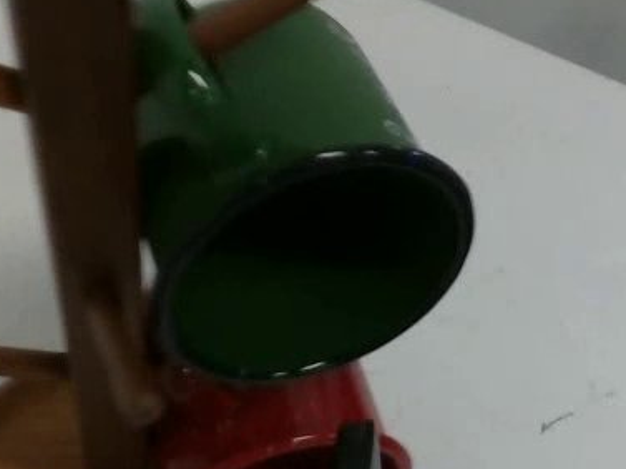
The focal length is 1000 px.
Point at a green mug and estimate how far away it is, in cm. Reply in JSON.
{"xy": [306, 233], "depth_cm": 31.5}
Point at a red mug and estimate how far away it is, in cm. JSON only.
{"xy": [244, 451], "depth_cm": 33.4}
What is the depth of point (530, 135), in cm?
63.6
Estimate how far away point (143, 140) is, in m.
0.247
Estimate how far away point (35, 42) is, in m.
0.203
